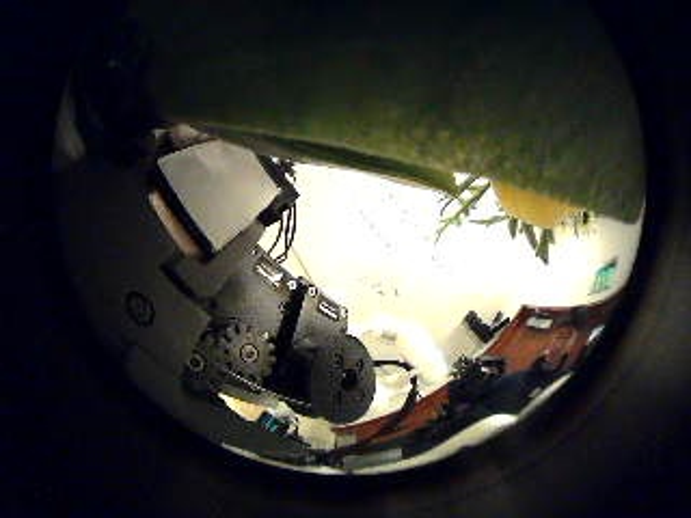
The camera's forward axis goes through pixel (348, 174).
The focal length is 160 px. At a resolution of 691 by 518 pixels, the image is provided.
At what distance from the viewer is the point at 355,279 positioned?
1.09m

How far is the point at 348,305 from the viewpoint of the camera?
3.289 feet

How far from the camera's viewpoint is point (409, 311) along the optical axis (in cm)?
91.8

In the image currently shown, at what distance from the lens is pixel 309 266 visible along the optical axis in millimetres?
1172
